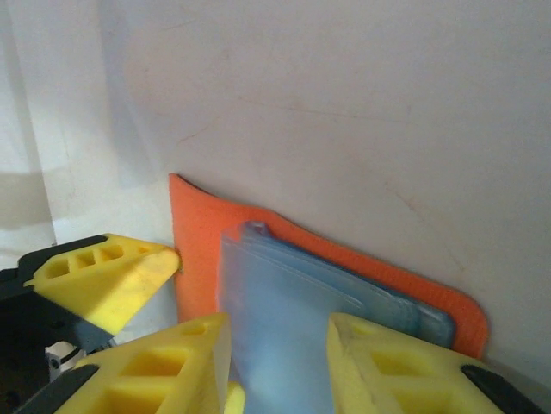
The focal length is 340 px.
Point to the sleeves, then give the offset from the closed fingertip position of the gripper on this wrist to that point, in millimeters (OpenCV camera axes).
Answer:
[293, 302], offset (5, -3, 14)

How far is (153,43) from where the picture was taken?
0.159 meters

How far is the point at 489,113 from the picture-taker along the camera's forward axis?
6.4cm

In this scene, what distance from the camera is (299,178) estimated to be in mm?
105

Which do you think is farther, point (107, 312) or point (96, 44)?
point (96, 44)

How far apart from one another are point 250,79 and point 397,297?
0.081 metres

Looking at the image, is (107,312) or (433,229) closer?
(433,229)

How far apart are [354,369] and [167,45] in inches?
5.82

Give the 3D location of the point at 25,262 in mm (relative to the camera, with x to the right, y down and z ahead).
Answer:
(-117, 26, 158)

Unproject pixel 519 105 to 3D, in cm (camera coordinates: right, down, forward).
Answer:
(4.4, -1.8, 6.0)

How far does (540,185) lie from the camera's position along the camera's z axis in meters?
0.060

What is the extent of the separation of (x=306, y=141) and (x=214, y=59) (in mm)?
54

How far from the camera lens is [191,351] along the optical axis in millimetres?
69

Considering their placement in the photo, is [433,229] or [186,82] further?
[186,82]

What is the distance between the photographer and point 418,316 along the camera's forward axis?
81 millimetres

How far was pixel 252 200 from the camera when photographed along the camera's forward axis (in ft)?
0.414

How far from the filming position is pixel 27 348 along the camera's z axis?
151 millimetres

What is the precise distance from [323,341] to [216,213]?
67 mm
